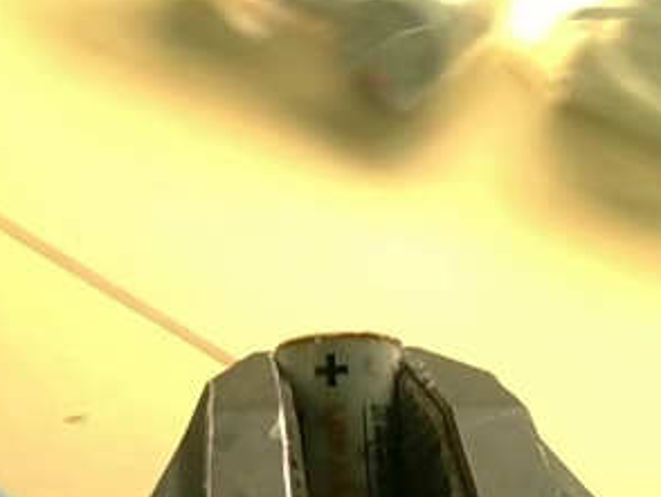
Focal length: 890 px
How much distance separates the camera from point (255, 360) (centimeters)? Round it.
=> 9
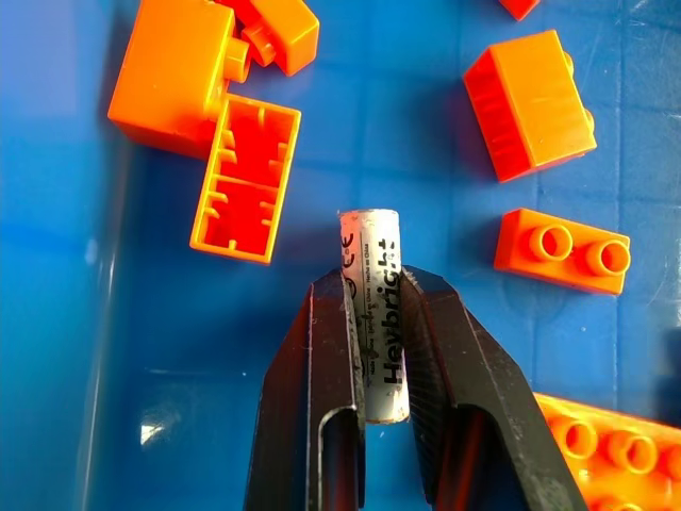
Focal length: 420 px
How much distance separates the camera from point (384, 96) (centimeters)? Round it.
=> 12
